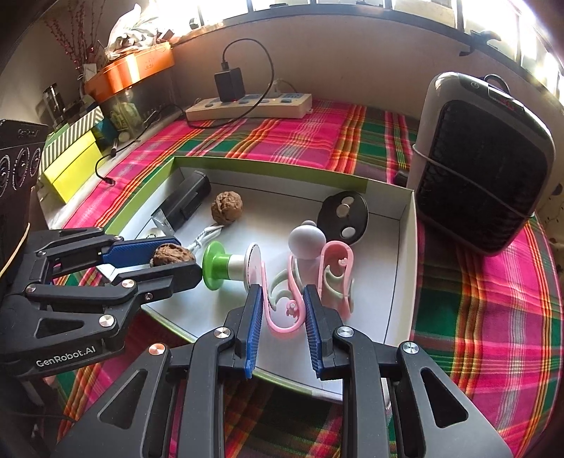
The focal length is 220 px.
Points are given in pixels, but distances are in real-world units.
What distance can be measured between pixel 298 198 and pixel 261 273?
83mm

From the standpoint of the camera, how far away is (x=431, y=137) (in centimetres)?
11.1

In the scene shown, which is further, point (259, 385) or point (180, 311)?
point (180, 311)

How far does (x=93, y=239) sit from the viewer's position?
4.27 inches

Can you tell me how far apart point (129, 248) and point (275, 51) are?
443mm

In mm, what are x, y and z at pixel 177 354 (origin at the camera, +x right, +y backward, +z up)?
(-40, -68, -46)

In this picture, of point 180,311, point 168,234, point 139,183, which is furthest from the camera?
point 139,183

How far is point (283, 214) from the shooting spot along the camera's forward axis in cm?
18.2

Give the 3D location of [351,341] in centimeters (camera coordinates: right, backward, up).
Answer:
(2.6, -7.1, -3.9)

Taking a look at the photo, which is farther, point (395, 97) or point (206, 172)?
point (395, 97)

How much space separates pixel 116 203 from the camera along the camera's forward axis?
24.0 centimetres

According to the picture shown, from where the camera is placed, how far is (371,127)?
0.286 m

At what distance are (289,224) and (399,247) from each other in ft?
0.296

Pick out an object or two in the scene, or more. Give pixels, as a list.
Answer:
- pink curled clip (284, 317)

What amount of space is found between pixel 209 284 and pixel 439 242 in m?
0.182

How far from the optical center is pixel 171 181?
217 millimetres

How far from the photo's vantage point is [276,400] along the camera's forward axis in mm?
100

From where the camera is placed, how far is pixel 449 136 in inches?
3.91
